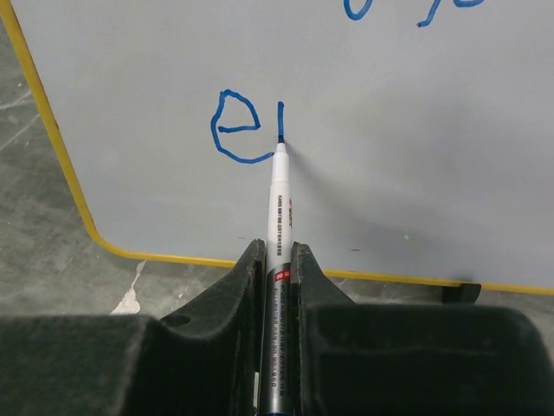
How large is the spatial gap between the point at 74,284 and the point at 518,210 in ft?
0.988

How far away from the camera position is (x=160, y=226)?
241 mm

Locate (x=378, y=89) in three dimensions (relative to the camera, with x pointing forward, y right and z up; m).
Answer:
(0.169, 0.047, 0.054)

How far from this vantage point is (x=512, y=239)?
0.737 feet

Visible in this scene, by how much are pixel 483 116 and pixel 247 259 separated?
13.2 cm

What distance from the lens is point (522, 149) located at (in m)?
0.183

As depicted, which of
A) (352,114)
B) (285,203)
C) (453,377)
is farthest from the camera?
(352,114)

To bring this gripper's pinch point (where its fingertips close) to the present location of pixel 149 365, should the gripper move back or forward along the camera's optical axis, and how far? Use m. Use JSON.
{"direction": "back", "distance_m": 0.108}

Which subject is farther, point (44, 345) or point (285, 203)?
point (285, 203)

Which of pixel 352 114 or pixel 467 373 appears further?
pixel 352 114

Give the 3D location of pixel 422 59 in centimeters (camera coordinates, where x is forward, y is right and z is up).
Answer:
(15.8, 6.3, 6.4)

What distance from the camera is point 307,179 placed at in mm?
208

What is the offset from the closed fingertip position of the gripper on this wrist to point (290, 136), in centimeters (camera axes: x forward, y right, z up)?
(4.1, 0.4, 5.4)

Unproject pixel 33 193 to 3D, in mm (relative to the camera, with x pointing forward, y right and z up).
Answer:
(292, -184, 11)

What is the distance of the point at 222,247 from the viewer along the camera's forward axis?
0.820 feet

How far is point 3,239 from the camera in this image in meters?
0.285

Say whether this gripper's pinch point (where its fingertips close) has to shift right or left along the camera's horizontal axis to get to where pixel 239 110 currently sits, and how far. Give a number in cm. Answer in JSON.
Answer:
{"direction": "left", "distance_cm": 2.1}

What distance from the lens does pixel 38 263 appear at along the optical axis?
0.283 metres

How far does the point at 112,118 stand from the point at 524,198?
225 mm

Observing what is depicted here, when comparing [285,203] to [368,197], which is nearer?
[285,203]

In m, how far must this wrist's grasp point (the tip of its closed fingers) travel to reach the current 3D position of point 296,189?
0.070

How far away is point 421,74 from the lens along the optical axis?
16.2cm

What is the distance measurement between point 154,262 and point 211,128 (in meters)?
0.135

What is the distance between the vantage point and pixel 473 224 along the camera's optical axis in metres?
0.219

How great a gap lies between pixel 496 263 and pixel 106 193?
0.250m

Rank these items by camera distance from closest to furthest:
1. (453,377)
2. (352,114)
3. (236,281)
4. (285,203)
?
(453,377) < (236,281) < (285,203) < (352,114)

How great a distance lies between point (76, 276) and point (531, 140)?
0.994 feet
